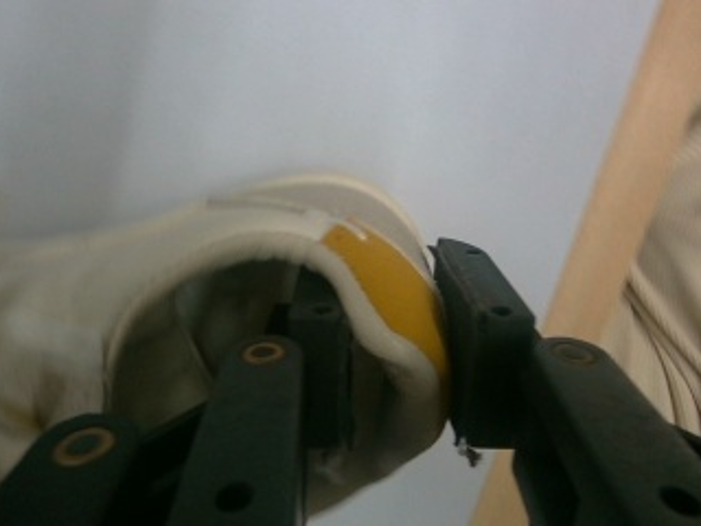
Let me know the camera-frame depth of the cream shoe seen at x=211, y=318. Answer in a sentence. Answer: From where the picture was taken, the cream shoe seen at x=211, y=318 is about 11.8 cm away.
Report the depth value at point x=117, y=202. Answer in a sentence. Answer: The depth at point x=117, y=202 is 12.6 cm.
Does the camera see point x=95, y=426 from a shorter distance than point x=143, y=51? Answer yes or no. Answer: yes
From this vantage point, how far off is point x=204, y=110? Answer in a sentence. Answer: From the lens, point x=204, y=110 is about 12.5 cm away.
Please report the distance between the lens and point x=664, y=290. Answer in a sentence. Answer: The camera's distance to point x=664, y=290 comes out to 24.8 cm.
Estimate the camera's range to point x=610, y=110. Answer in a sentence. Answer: Along the camera's viewing axis, point x=610, y=110 is 14.4 cm out.
